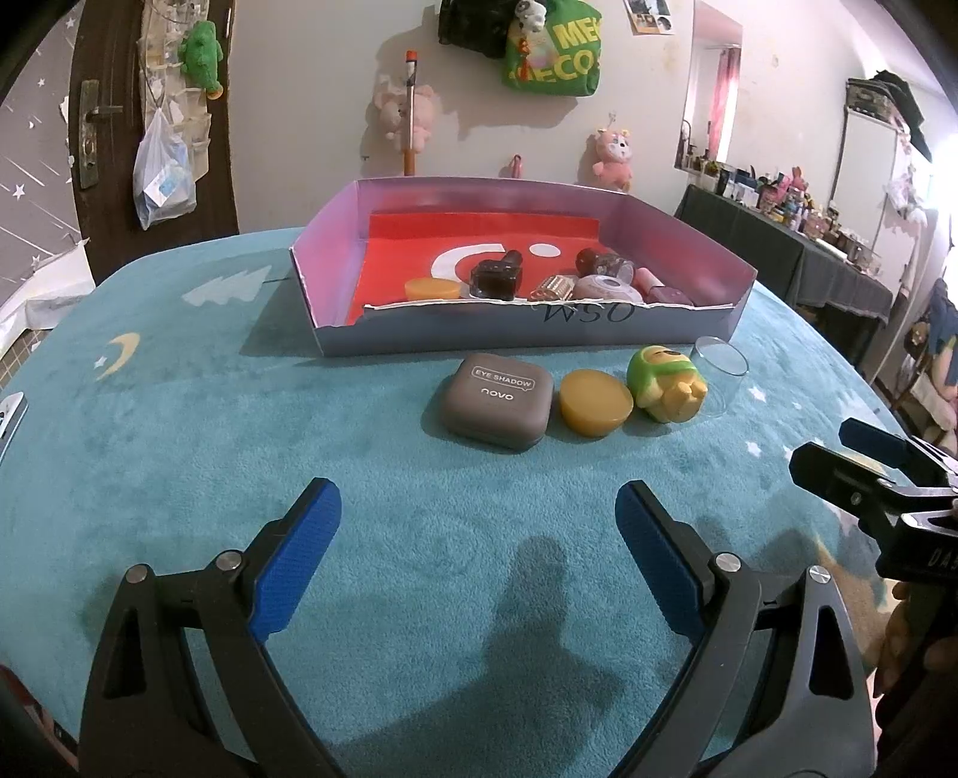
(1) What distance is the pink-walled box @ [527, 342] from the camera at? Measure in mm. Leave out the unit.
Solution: 216
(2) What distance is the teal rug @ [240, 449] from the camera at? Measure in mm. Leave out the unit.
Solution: 147
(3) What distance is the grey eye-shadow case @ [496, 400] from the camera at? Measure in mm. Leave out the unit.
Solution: 160
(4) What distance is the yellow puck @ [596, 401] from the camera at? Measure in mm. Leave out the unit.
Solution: 167
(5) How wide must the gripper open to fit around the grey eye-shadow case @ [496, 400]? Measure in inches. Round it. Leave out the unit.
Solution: 2
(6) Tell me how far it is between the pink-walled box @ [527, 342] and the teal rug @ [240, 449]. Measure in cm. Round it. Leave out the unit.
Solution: 17
